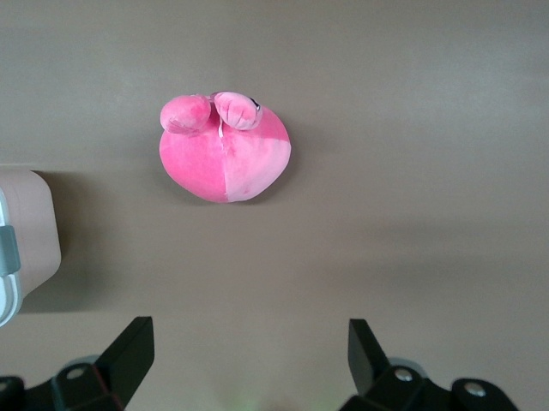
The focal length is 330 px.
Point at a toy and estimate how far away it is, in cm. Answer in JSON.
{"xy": [226, 147], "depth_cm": 40.7}
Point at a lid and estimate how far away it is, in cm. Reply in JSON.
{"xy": [10, 263], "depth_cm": 43.2}
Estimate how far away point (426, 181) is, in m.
0.562
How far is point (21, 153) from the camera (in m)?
0.549
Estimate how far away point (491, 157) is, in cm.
55.5
